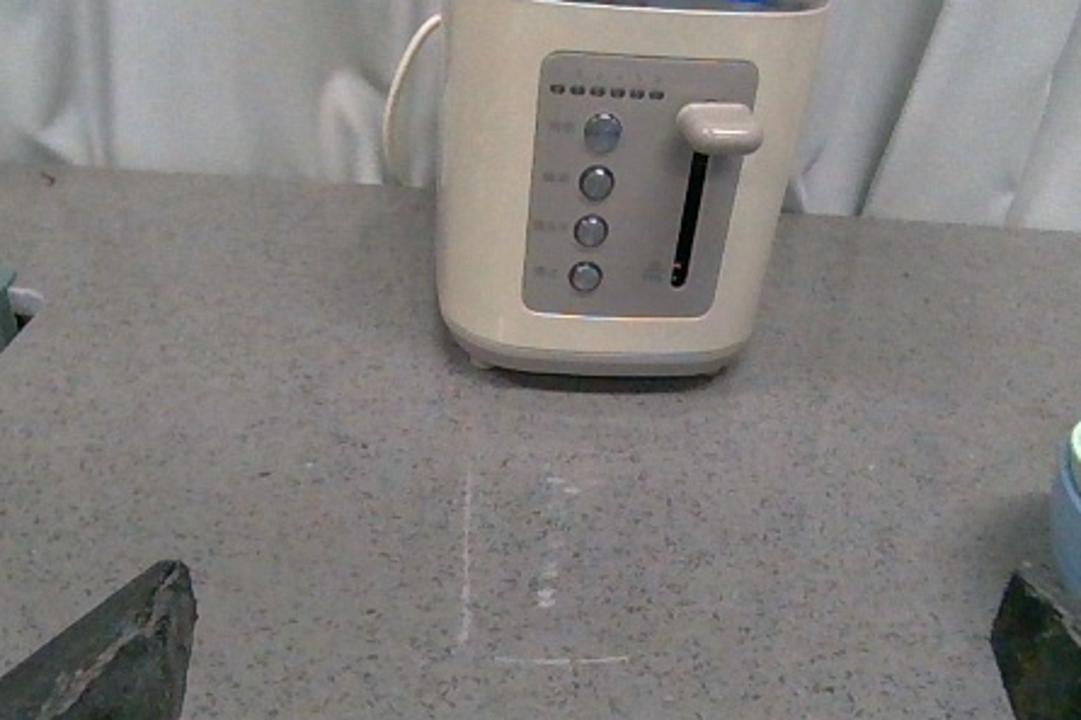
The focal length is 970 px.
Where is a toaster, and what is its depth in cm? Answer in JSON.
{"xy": [633, 42], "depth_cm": 37.4}
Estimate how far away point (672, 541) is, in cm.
38.2
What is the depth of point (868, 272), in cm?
61.6
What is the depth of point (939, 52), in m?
0.615
